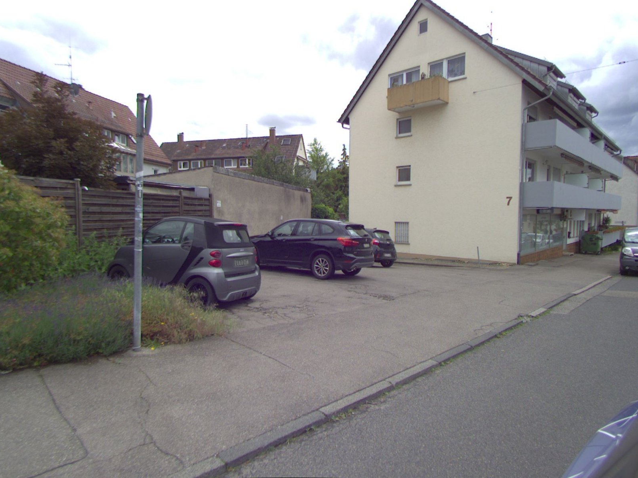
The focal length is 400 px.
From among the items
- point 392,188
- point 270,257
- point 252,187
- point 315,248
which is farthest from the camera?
point 392,188

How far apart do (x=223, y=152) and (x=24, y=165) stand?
41.9m

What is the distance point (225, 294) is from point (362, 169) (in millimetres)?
19953

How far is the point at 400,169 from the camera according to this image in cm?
2377

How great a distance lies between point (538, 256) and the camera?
2187cm

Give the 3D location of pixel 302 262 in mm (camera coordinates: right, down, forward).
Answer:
(-474, 646, 11133)

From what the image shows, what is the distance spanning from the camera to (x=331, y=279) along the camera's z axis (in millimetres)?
10525

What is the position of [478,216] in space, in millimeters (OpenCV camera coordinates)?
(8079, -1100, 20716)

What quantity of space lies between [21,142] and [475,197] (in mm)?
19252

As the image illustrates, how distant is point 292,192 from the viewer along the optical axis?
2252 cm

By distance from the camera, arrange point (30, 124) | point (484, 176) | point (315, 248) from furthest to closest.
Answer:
1. point (484, 176)
2. point (315, 248)
3. point (30, 124)

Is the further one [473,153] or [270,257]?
[473,153]

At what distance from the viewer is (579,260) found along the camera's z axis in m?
21.7

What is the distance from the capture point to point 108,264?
294 inches

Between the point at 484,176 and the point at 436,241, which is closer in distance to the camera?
the point at 484,176

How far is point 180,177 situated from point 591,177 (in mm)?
29991

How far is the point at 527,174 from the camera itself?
2000cm

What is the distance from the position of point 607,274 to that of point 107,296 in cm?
1729

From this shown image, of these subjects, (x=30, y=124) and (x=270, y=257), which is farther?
(x=270, y=257)

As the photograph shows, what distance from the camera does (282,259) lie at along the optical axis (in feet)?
37.7

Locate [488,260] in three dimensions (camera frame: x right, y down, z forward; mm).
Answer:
(8422, 1014, 20374)

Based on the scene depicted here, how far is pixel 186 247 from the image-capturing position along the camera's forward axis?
651cm

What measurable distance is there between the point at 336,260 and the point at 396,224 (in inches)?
555
